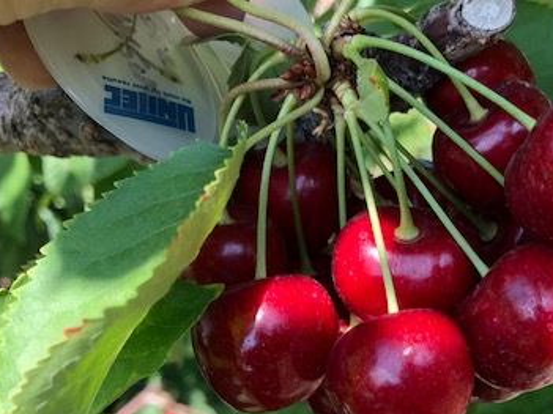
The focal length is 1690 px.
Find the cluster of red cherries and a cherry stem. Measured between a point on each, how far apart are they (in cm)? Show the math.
Cluster of red cherries: at (432, 277), depth ≈ 29.5 cm
Cherry stem: at (369, 194), depth ≈ 29.1 cm
Difference in the image plane ≈ 1.8 cm
Depth difference = 29.5 - 29.1 = 0.4 cm
Straight-line distance = sqrt(difference in the image plane^2 + depth difference^2) = sqrt(1.8^2 + 0.4^2) = 1.8 cm
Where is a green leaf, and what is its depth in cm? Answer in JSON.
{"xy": [100, 304], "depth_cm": 25.0}
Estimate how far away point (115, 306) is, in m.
0.247
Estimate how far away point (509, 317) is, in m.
0.282
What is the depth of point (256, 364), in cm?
29.0
